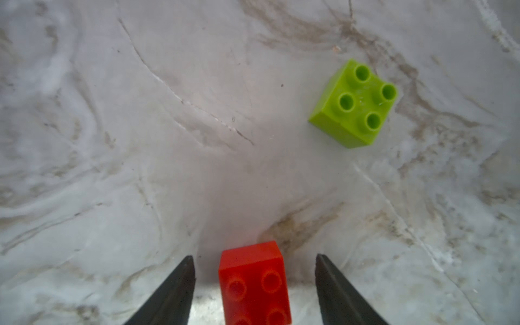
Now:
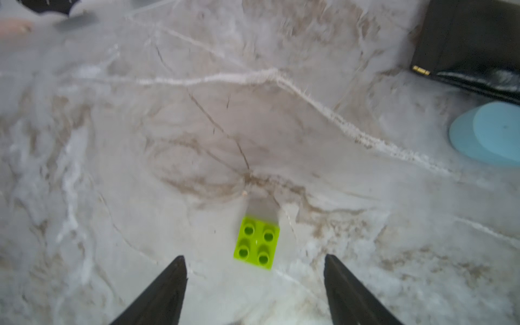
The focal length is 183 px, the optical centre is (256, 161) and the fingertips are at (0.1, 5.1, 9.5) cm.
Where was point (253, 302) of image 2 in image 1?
[313, 196]
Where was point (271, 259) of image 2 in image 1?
[382, 125]
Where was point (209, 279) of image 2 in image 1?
[258, 148]
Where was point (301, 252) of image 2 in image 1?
[391, 151]
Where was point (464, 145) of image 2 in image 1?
out of view
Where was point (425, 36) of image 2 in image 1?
out of view
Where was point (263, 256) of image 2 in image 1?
[375, 116]
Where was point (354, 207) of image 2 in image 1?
[469, 118]
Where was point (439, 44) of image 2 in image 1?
out of view
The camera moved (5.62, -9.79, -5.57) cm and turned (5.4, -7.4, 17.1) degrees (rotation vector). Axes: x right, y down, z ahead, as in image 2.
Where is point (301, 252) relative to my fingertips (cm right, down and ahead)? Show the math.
In image 1: (391, 151)
Lens distortion: small
With the camera's turn undone = (391, 151) rotated by (-5.4, 7.4, -17.1) degrees = (422, 121)
Shift in y = 121 - 252 = -131 px
Pixels from centre = 121 - 161 = -40 px
Depth = (focal length × move down - pixels from centre × move ahead) / shift = (183 × (-9.79) - (-40) × (-5.57)) / (-131) = (-1791.57 - 222.8) / (-131) = -2014.37 / (-131) = 15.4 cm
Right of the camera ≈ 3.8 cm
Down from the camera ≈ 7.1 cm
From the fingertips = (right, down, depth) - fingertips = (3.8, 7.1, 15.4) - (0.1, 5.1, 9.5) = (3.7, 2.0, 5.9) cm
If I closed now, would that point be between the fingertips? no
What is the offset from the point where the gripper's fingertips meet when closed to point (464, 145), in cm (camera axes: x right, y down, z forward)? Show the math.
In image 1: out of view, so can't triangulate
Depth by eye ≈ 15.2 cm
Right of the camera = (x - centre x) × depth / focal length = (464 - 256) × 15.2 / 183 = 17.3 cm
Down from the camera = (y - centre y) × depth / focal length = (145 - 161) × 15.2 / 183 = -1.3 cm
From the fingertips = (right, down, depth) - fingertips = (17.3, -1.3, 15.2) - (0.1, 5.1, 9.5) = (17.2, -6.4, 5.7) cm
If I closed now, would that point be between the fingertips? no
